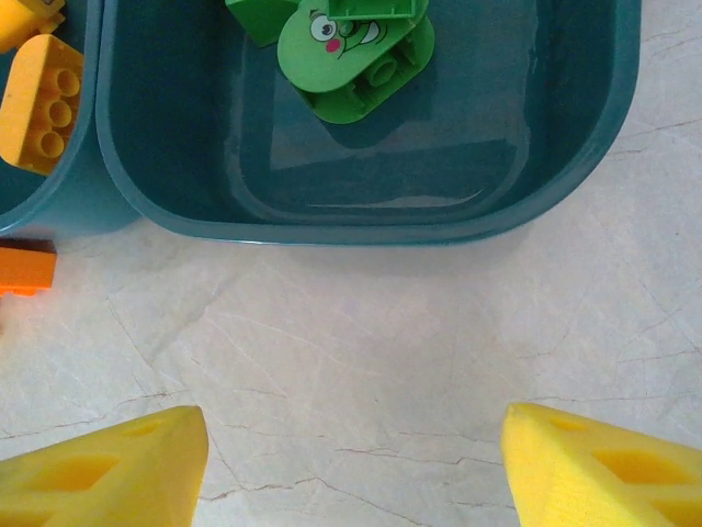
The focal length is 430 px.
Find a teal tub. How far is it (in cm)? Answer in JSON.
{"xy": [215, 150], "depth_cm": 19.8}
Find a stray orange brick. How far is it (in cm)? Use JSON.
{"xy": [25, 269], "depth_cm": 21.2}
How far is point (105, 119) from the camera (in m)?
0.144
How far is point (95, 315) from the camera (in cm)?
21.9
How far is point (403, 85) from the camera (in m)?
0.182
